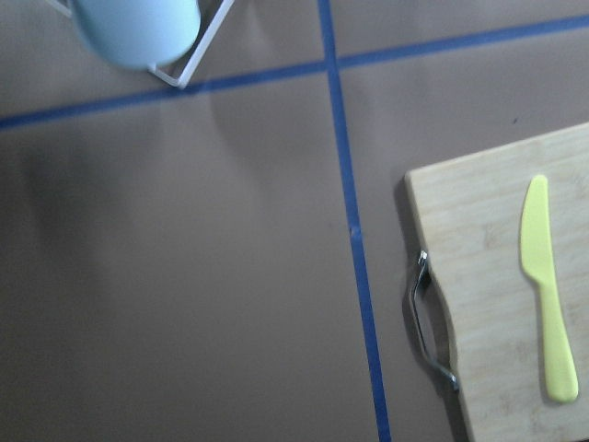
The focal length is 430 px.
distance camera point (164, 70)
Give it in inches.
13.5 in
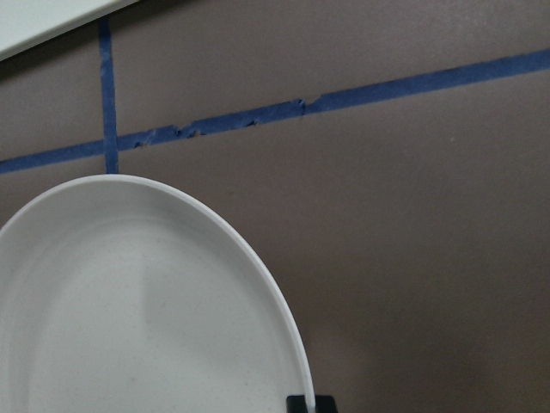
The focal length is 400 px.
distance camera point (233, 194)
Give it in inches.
9.0 in
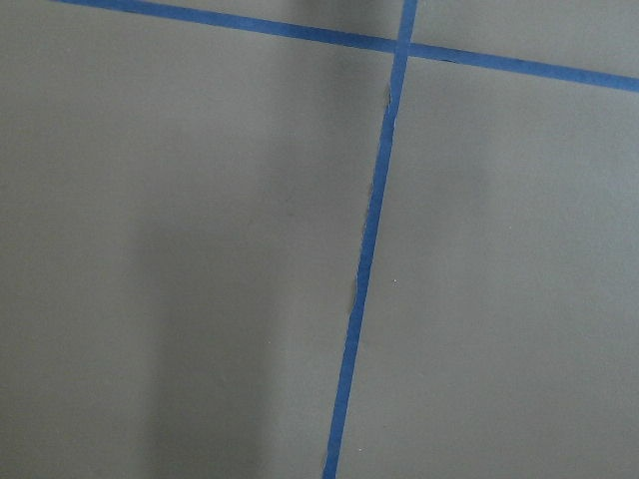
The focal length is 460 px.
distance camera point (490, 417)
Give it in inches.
14.1 in
